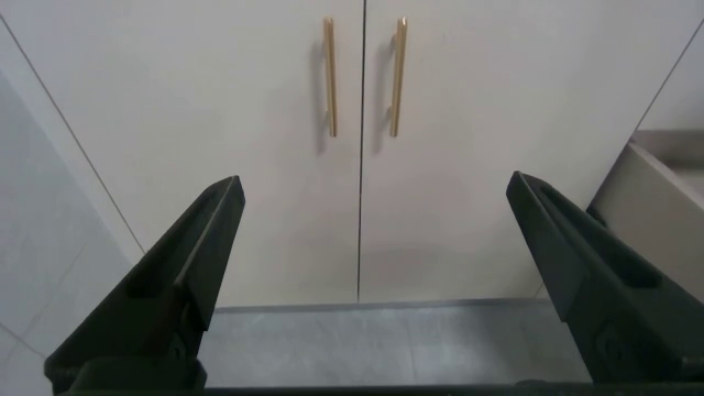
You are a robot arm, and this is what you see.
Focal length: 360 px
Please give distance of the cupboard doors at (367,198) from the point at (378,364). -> approximately 0.409 m
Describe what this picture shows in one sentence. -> Two black gripper fingers are in front of a closed pair of pale cabinet doors with slim vertical handles, above a grey floor, with part of an open drawer at the right.
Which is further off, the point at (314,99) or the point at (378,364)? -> the point at (378,364)
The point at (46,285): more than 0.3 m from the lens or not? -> yes
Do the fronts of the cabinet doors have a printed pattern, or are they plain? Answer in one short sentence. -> The door fronts are plain.
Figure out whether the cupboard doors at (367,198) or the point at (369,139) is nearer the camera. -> the point at (369,139)
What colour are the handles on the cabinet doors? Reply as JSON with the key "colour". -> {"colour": "gold"}
